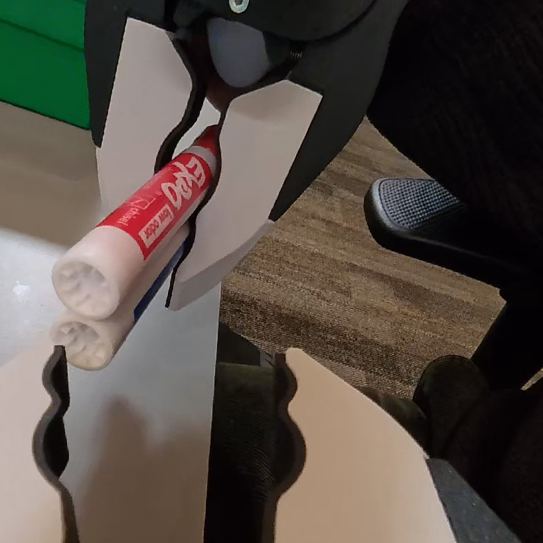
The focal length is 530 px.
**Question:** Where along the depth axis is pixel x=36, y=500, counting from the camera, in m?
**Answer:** 0.071m.

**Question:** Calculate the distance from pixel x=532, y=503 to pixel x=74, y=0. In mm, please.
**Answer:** 356mm.

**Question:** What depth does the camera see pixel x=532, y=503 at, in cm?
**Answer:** 23.8cm.

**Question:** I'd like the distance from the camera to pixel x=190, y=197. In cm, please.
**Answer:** 17.9cm.

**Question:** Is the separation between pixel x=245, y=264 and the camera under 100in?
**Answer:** Yep.

